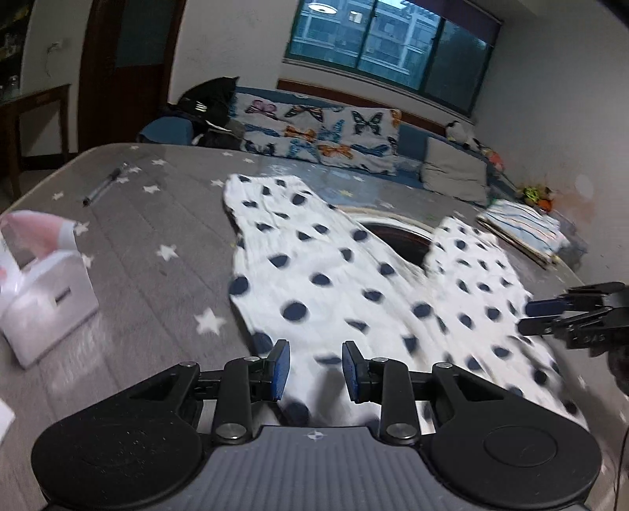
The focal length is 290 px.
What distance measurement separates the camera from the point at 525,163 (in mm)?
1949

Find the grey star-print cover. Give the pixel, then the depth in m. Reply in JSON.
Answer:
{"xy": [157, 219], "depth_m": 0.300}

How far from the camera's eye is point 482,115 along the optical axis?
245.5cm

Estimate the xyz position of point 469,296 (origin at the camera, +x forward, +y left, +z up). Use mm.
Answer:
(323, -186, -26)

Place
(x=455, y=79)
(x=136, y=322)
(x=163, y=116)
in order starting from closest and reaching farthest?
1. (x=136, y=322)
2. (x=163, y=116)
3. (x=455, y=79)

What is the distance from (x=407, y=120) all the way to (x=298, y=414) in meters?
2.582

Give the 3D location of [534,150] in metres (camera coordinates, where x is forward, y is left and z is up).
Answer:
(1.823, -1.865, 1.074)

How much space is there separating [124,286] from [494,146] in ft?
10.299

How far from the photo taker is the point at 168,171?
41.1 centimetres

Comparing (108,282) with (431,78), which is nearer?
(108,282)

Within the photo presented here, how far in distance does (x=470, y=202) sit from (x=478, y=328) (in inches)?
80.34

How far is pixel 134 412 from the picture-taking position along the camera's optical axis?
5.8 cm

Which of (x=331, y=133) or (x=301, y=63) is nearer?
(x=331, y=133)

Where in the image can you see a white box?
(51, 302)

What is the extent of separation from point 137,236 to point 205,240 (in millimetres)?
78

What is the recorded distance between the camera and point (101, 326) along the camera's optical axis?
0.176 meters

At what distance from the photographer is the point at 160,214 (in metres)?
0.311

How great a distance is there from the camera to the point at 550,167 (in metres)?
1.681

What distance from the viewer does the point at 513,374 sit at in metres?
0.225

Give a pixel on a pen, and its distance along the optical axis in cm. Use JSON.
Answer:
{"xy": [104, 186], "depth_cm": 33.3}
